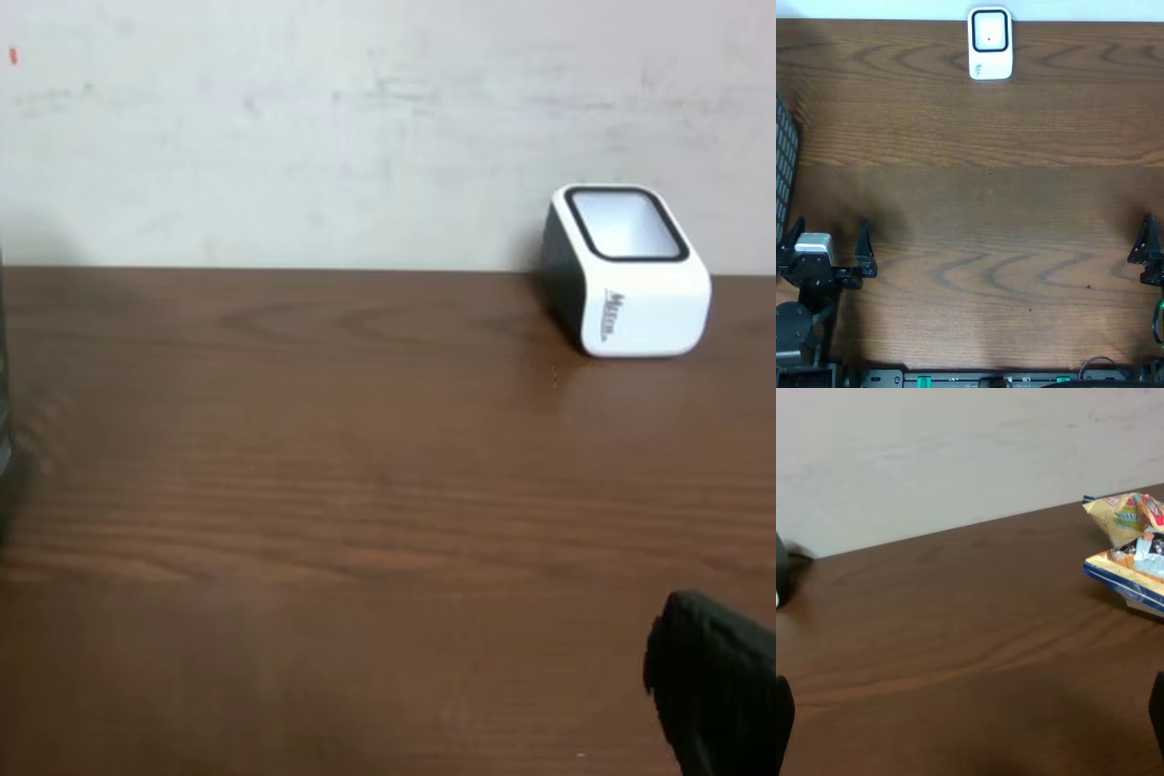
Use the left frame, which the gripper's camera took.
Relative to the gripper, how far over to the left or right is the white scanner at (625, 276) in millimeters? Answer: Right by 209 millimetres
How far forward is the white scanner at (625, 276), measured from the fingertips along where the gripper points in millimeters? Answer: Roughly 368 millimetres
